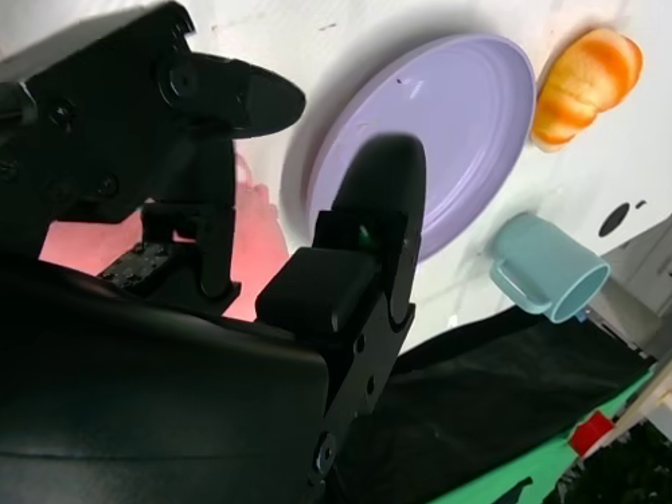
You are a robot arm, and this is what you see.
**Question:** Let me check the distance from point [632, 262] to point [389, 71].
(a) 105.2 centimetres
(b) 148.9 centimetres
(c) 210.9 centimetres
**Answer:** (c)

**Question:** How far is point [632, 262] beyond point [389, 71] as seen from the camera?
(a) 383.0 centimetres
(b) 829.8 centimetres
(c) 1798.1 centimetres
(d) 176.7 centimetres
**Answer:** (d)

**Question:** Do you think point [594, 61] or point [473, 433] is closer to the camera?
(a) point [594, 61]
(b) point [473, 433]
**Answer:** (a)

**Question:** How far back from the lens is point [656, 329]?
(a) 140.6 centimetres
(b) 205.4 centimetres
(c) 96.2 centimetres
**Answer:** (b)

